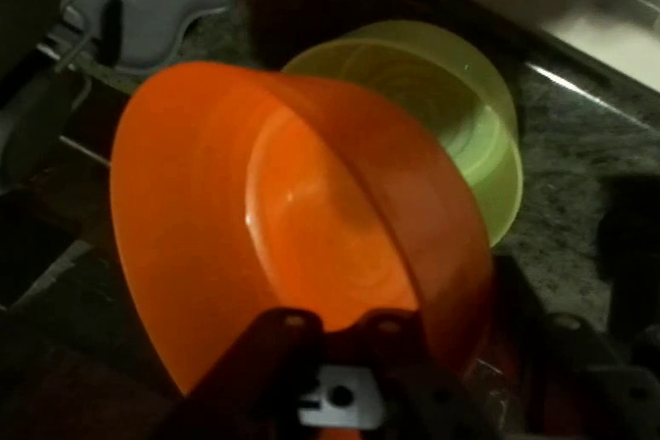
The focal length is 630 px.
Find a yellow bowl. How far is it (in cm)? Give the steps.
Location: (492, 136)
Endpoints: (349, 33), (523, 180)
Size in pixels = √((523 - 349)² + (180 - 33)²) = 228 px
Physical size ≈ 8.9 cm
Distance from the camera = focal length × physical size / size in pixels = 630 × 8.9 / 228 = 24.6 cm
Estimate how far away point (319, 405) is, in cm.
10.5
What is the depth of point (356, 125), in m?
0.14
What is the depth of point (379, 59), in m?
0.25
